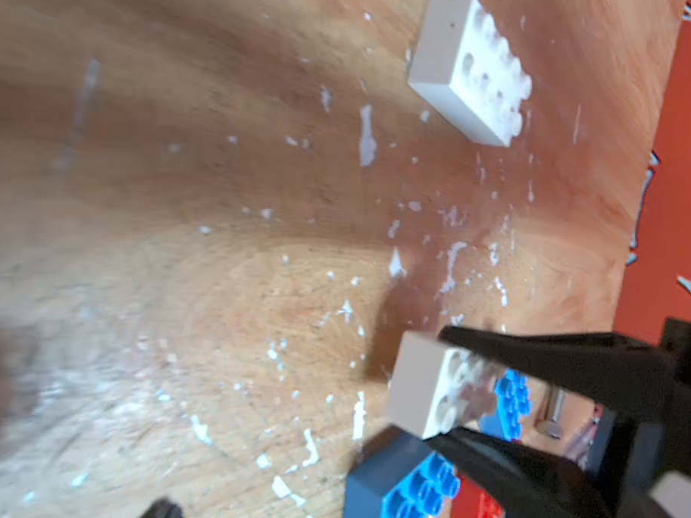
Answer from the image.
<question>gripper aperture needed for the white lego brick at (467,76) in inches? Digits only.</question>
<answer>1.4</answer>
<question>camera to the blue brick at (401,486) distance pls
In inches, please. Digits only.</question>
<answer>8.2</answer>
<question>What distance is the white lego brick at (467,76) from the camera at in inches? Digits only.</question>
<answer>7.1</answer>
